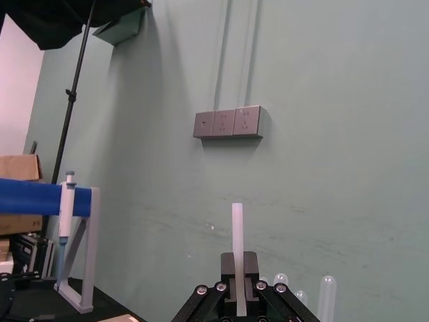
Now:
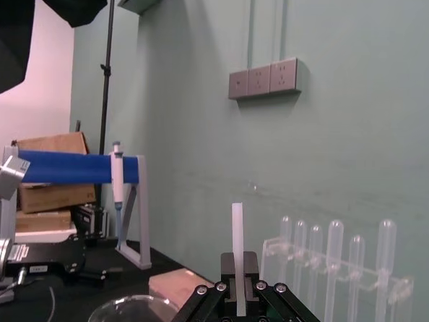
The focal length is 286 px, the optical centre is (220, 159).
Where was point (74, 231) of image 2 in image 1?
[11, 263]
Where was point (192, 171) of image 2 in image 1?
[150, 206]
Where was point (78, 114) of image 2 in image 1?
[36, 135]
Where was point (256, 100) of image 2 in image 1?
[220, 141]
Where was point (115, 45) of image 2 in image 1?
[85, 71]
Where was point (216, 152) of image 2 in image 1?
[176, 188]
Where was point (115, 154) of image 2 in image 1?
[67, 185]
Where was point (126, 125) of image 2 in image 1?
[86, 152]
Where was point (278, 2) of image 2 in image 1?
[246, 53]
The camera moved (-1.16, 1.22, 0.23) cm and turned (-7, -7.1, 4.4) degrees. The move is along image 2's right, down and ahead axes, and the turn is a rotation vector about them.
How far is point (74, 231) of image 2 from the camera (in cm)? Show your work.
Match in image 1: (11, 263)
Lens distortion: small
Corrected for the turn = (11, 263) rotated by (7, 7.1, -4.4) degrees = (74, 231)
Disparity in x = 74 - 74 = 0 px, too small to triangulate
Depth: about 165.8 cm
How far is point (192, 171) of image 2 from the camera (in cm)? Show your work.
Match in image 1: (150, 206)
Lens distortion: small
Corrected for the turn = (150, 206) rotated by (7, 7.1, -4.4) degrees = (190, 174)
Disparity in y = 174 - 171 = 3 px, too small to triangulate
Depth: about 115.2 cm
